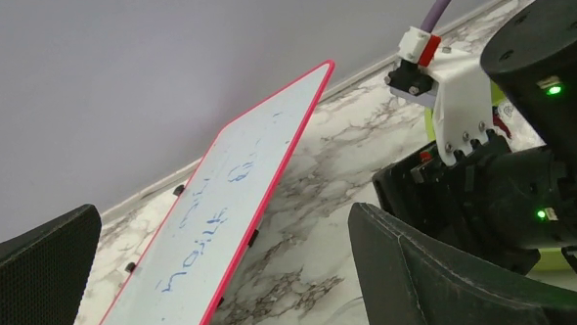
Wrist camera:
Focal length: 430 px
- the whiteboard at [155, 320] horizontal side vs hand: Left.
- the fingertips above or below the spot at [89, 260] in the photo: Above.
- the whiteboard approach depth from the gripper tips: 7.2 centimeters.
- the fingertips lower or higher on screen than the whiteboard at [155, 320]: Higher.
